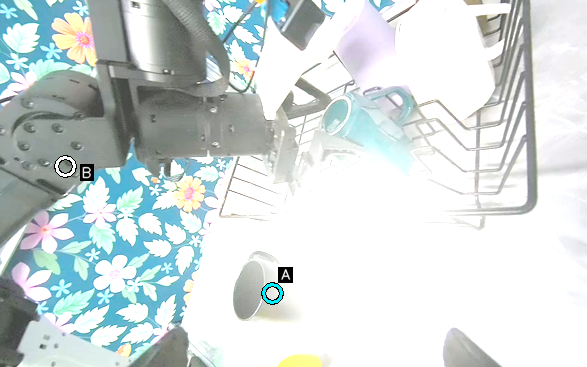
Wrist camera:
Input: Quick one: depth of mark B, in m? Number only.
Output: 0.193
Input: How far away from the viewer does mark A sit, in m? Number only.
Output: 0.352
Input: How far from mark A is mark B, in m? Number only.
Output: 0.256
